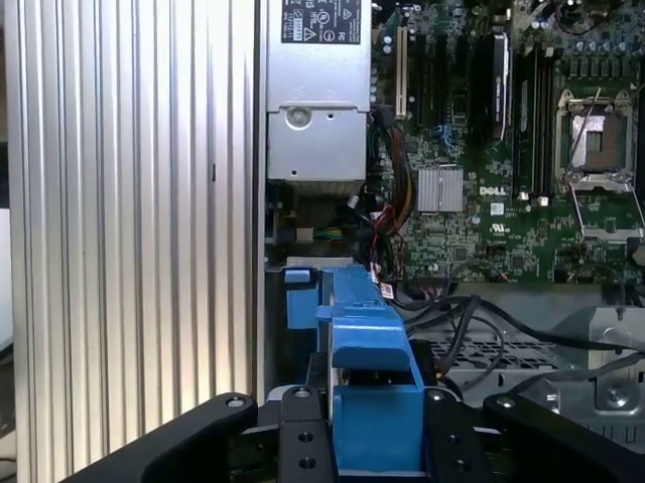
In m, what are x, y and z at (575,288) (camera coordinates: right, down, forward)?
(0.265, 0.043, 0.412)

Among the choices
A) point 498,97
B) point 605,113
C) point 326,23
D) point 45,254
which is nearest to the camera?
point 326,23

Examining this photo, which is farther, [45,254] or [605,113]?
[45,254]

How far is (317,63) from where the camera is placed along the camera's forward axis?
0.251 metres

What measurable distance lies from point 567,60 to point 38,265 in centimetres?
58.1

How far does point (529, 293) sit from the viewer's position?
16.32 inches

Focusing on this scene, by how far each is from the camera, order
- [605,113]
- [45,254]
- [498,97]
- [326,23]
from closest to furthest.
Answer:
[326,23], [498,97], [605,113], [45,254]

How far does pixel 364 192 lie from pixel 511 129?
0.160 metres

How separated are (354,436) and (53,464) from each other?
0.478m

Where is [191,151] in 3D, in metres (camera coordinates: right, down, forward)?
(-0.136, -0.100, 0.418)

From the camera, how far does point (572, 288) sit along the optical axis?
1.353ft

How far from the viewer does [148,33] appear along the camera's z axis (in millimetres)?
413

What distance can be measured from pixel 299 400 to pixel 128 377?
15.04 inches

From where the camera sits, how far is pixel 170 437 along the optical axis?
0.090 metres

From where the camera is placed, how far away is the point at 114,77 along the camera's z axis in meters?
0.413

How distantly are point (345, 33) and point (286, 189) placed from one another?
110 millimetres

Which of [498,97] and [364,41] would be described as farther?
[498,97]

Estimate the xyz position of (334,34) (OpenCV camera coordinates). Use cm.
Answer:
(0.8, -13.5, 25.1)

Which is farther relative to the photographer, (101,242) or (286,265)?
(101,242)

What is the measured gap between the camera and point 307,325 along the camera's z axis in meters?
0.266

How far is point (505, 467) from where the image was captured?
0.103 m

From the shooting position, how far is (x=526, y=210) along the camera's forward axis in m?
0.395

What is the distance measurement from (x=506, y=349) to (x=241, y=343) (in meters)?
0.266
